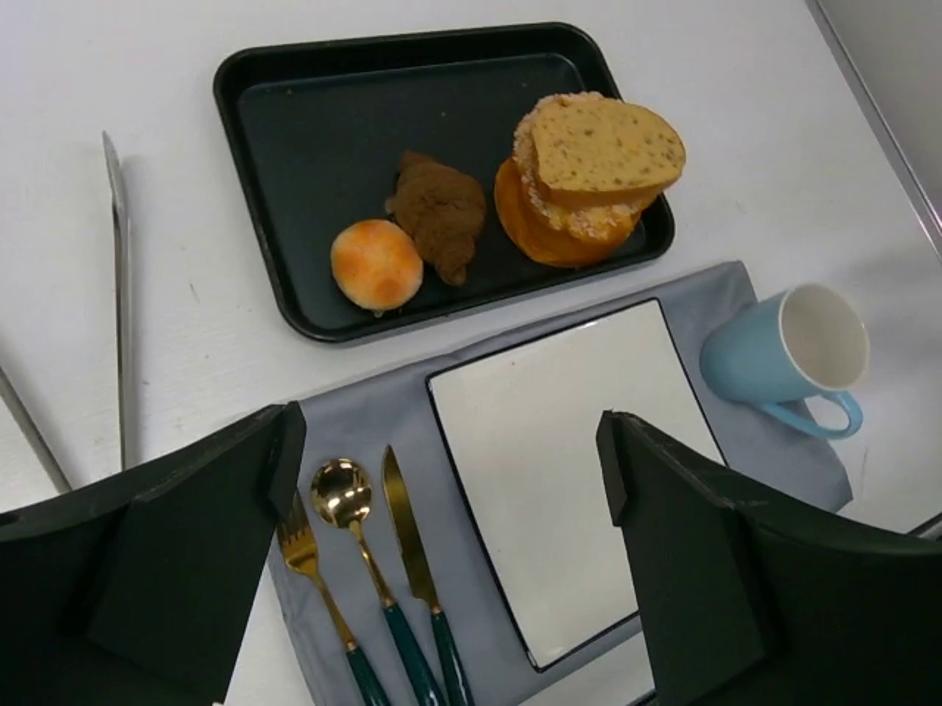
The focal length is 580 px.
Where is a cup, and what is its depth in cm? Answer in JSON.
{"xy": [786, 364], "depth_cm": 40.3}
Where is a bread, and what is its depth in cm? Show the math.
Location: (374, 258)
Edge pixels: (356, 224), (396, 306)
Size in pixels = sqrt((396 - 356)**2 + (306 - 224)**2) = 91 px
Real size ~ 6.5 cm
Depth = focal length * real size / size in pixels = 580 * 6.5 / 91 = 41.4 cm
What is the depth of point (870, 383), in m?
0.552
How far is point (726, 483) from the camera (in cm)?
9.6
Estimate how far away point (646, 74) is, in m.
0.571
